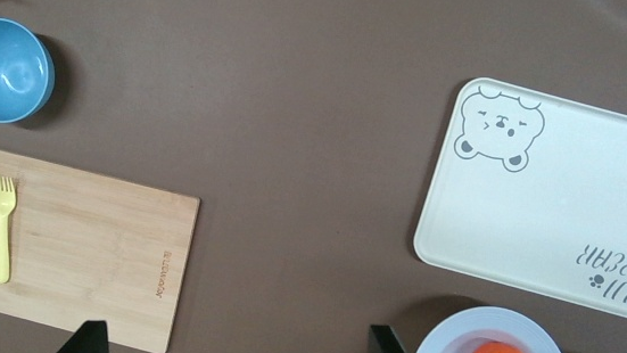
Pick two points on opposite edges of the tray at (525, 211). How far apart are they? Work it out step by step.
True size ~ 26.7 cm
Edges: (517, 288), (567, 101)
Apparent size = sqrt((567 - 517)**2 + (288 - 101)**2) = 194 px
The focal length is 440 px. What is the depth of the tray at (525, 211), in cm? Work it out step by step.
Distance = focal length * true size / apparent size = 440 * 26.7 / 194 = 60.6 cm
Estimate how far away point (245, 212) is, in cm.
63.1
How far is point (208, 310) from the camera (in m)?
0.647
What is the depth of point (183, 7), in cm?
60.7
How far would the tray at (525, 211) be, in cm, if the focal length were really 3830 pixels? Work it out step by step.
Distance = focal length * true size / apparent size = 3830 * 26.7 / 194 = 527.1 cm
